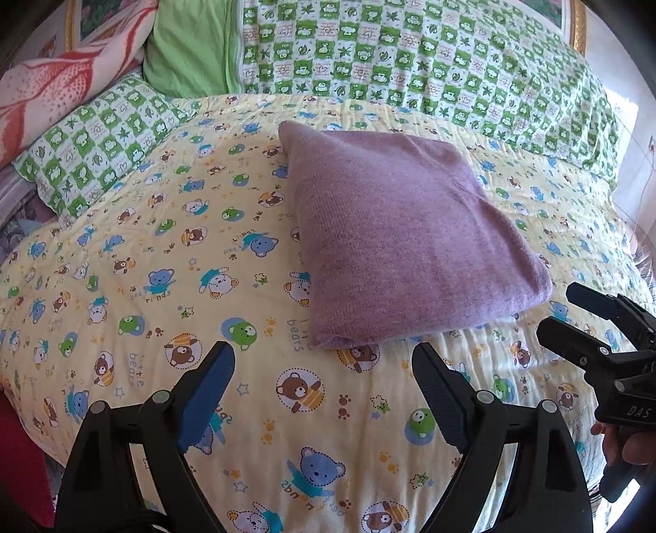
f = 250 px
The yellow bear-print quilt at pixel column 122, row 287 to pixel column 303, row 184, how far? 21.1 centimeters.
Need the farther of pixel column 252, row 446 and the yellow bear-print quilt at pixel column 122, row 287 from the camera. The yellow bear-print quilt at pixel column 122, row 287.
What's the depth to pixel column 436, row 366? 8.5 centimeters.
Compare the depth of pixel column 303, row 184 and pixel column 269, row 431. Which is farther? Pixel column 303, row 184.
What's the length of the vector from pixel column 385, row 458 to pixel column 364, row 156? 26.1 centimeters.
